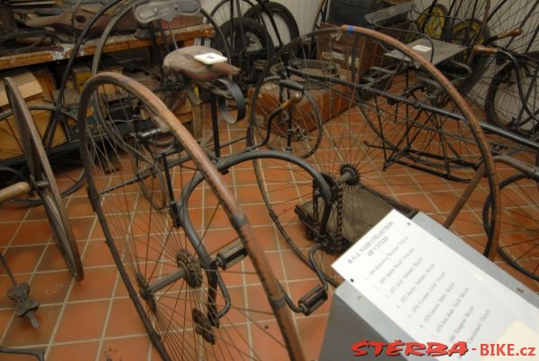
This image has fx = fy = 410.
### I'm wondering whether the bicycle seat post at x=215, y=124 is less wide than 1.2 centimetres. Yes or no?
no

